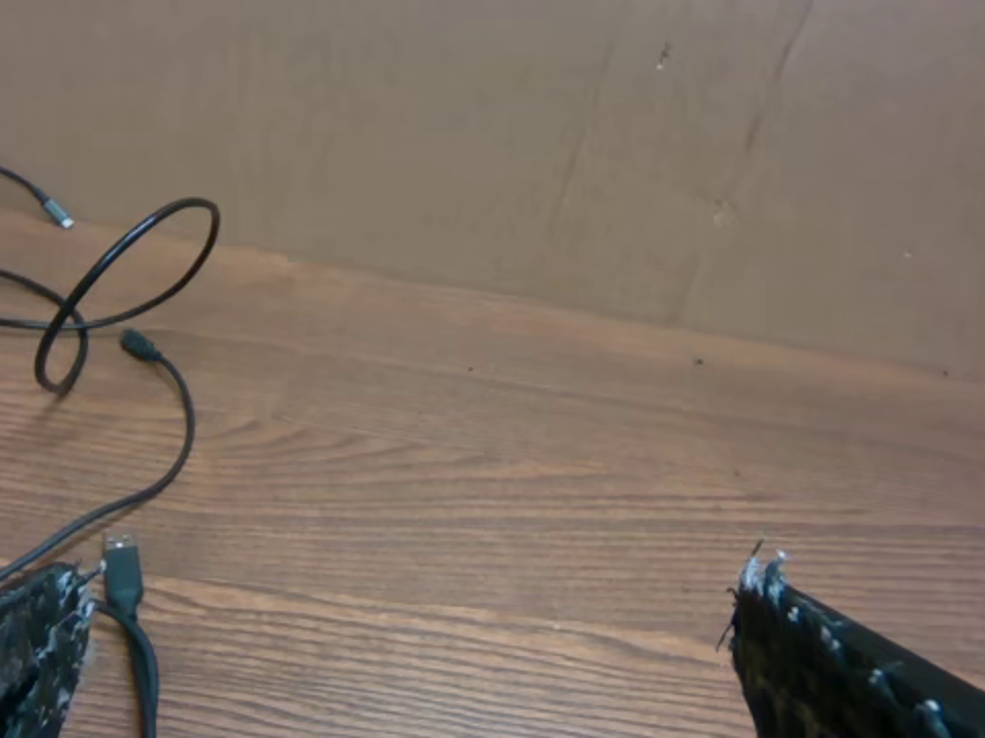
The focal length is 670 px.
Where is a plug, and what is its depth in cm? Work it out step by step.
Position in the image: (124, 577)
Opposite edges: (124, 534), (124, 613)
Apparent size = 613 - 534 = 79 px
Actual size ≈ 3.4 cm
Distance from the camera = focal length · actual size / apparent size = 670 · 3.4 / 79 = 28.8 cm
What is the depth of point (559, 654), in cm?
29.5
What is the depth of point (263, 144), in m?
0.565
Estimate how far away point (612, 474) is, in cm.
42.0
